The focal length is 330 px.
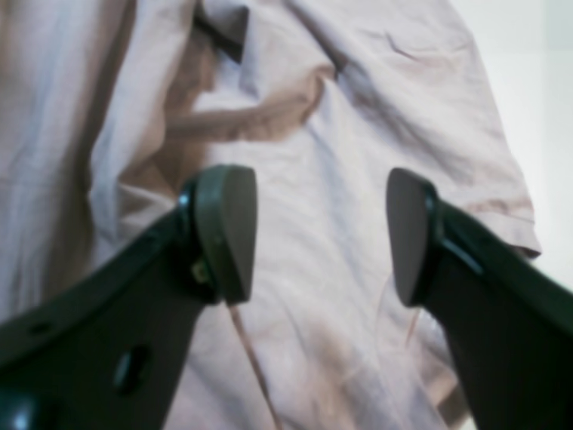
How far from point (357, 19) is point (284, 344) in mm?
222

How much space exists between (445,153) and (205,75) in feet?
0.52

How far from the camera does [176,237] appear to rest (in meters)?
0.08

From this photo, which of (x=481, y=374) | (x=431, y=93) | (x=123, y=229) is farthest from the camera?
(x=431, y=93)

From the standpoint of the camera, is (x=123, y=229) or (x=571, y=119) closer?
(x=123, y=229)

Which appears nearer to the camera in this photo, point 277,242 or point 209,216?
point 209,216

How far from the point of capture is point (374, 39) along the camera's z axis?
22.3 cm

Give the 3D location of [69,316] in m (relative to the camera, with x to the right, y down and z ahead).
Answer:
(-0.037, 0.017, 0.060)

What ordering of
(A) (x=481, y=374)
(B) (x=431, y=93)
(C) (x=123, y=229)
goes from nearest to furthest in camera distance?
(A) (x=481, y=374) < (C) (x=123, y=229) < (B) (x=431, y=93)

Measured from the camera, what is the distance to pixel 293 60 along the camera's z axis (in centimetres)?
19.5

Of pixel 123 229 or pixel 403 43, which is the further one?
pixel 403 43

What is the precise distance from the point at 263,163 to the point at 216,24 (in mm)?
86

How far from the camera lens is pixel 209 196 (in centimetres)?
8.4

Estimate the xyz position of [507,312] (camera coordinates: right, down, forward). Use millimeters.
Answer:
(43, 19, 59)

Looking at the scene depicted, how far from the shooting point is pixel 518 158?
22.7cm

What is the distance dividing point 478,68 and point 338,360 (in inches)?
8.93

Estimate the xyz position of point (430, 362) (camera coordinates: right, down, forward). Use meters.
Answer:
(0.089, 0.091, 0.193)

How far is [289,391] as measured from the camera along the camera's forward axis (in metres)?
0.18

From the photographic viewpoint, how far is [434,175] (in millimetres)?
211

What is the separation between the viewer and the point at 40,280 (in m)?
0.18

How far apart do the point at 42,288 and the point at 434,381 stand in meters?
0.22

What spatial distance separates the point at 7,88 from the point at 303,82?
16.5cm

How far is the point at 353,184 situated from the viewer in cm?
20.7
